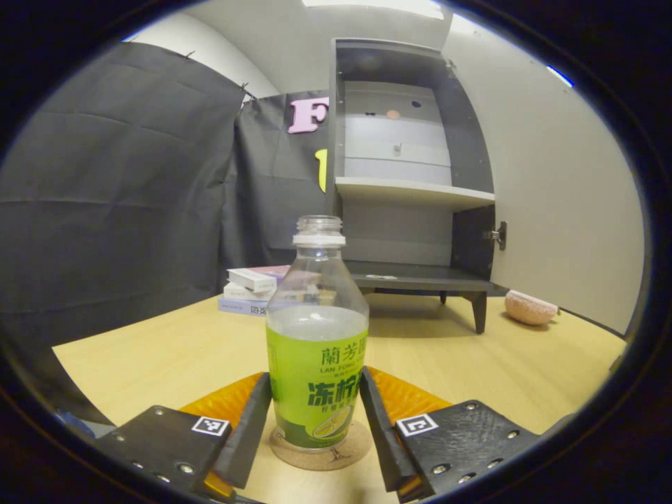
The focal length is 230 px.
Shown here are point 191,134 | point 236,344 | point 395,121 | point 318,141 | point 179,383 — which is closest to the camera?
point 179,383

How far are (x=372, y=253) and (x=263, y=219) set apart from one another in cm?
63.7

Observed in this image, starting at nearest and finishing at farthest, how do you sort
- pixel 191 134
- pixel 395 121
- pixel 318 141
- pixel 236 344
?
pixel 236 344, pixel 395 121, pixel 191 134, pixel 318 141

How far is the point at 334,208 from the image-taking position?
1.462 feet

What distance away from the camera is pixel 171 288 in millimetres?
761

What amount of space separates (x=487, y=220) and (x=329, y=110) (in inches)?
18.06

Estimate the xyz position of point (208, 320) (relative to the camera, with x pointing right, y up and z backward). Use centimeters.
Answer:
(-29.5, -18.7, -44.1)

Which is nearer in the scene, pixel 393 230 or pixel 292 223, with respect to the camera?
pixel 393 230

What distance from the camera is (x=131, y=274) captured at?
0.571m

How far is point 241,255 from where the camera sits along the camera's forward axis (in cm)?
109.5

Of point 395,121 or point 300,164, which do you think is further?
point 300,164

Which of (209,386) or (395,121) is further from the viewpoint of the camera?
(395,121)

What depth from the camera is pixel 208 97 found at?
32.80 inches

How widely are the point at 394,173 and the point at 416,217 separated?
0.592 ft

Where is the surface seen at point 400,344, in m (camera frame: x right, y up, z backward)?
(0.136, -0.213, -0.411)

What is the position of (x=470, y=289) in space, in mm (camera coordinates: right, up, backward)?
(279, -85, -393)

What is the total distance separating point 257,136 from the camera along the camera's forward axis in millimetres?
1113

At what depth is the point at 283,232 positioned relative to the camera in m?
1.059

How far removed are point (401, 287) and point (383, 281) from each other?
0.127 feet

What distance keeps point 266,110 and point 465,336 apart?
1640 millimetres

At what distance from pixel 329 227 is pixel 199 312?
0.535 meters

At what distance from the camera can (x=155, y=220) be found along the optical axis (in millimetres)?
681

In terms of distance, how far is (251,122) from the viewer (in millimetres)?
1123
